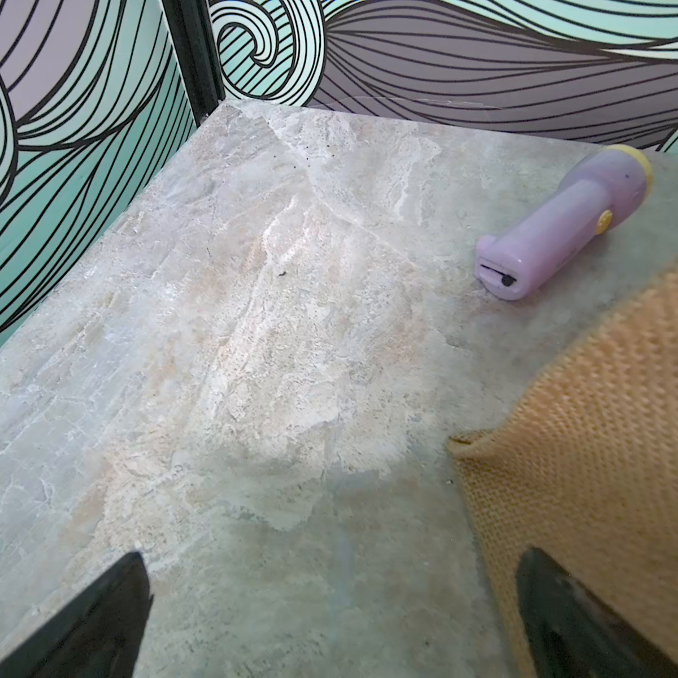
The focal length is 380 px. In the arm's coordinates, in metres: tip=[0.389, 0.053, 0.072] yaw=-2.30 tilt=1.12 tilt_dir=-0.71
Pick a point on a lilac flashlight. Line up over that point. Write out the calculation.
Lilac flashlight: pixel (603, 189)
Spot straight below the gripper: (337, 594)
Offset right in the image ≈ 0.162 m
Offset up in the image ≈ 0.191 m
Image right, in the arm's axes = (cos(yaw), sin(yaw)) = (cos(-2.30), sin(-2.30)) = (-0.666, -0.746)
Image up, in the arm's axes = (-sin(yaw), cos(yaw)) = (0.746, -0.666)
Move = offset right × image right + offset up × image up = 0.162 × (-0.666, -0.746) + 0.191 × (0.746, -0.666) = (0.035, -0.248) m
New position = tip + move = (0.389, 0.053) + (0.035, -0.248) = (0.424, -0.195) m
Distance to move = √(0.035² + (-0.248)²) = 0.250 m
Lined up before the move (within 0.02 m)? 0.250 ≥ 0.02, so no
